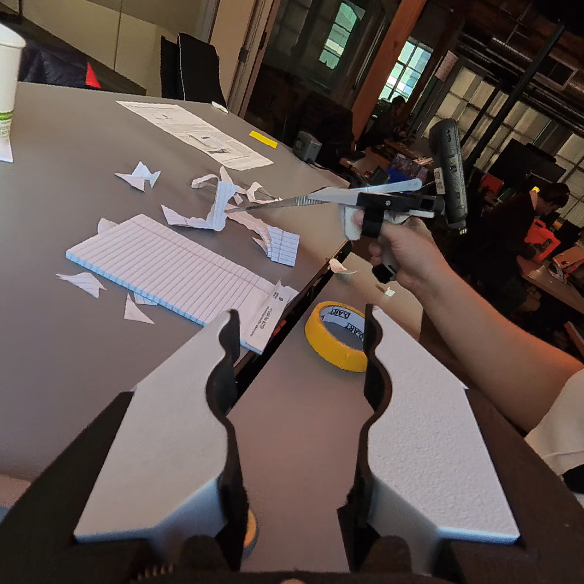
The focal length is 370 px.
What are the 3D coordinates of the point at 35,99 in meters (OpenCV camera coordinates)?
(-0.394, -0.284, 0.639)

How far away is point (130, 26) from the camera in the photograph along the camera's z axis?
282.6 centimetres

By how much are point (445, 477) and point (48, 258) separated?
0.383 m

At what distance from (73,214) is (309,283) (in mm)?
293

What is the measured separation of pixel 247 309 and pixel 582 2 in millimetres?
2231

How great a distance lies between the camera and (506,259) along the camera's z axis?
3.290 metres

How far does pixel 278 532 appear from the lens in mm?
221

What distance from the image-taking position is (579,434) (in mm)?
288

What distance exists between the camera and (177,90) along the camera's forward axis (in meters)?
2.119

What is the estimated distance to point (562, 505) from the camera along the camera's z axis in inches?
2.33

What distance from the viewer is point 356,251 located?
72.1 centimetres

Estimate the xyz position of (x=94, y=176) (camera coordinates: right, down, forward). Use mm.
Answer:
(-253, -139, 515)

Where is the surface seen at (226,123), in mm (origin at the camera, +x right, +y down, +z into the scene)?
(-173, -433, 1085)

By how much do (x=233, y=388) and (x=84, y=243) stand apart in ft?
1.104

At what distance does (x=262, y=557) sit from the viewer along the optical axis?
20.5 cm

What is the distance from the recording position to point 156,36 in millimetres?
3072
